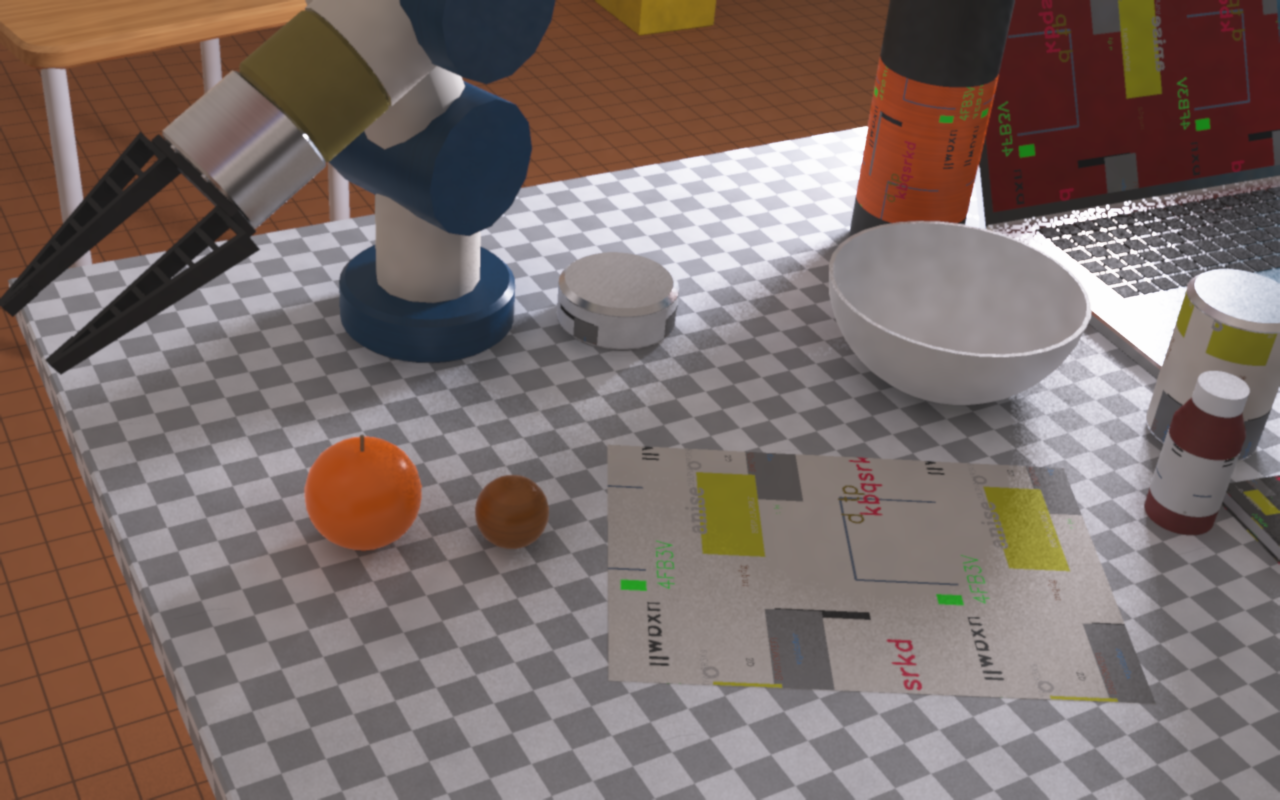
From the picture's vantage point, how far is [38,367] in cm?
107.2

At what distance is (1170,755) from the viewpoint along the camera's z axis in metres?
0.829

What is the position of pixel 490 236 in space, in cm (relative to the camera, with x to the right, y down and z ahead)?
(-11.5, -12.6, 122.3)

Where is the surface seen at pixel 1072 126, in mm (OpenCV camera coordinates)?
(355, -224, 1302)

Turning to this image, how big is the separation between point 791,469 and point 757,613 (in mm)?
140

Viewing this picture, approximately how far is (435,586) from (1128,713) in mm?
384

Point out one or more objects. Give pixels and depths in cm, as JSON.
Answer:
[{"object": "bowl", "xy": [955, 309], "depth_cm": 115.5}]

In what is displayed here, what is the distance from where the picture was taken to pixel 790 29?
10.943ft

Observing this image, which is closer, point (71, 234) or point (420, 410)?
point (71, 234)

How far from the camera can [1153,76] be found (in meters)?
1.332

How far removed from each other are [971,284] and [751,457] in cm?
25.1

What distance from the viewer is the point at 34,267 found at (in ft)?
2.879

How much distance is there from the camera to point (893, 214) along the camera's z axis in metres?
1.203

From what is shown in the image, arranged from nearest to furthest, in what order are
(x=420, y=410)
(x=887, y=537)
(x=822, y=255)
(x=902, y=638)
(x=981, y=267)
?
1. (x=902, y=638)
2. (x=887, y=537)
3. (x=420, y=410)
4. (x=981, y=267)
5. (x=822, y=255)

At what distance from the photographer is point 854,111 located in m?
3.018

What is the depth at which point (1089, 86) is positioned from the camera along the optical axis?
1.306 meters

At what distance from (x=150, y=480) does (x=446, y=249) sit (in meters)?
0.244

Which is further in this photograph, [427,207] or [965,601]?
[427,207]
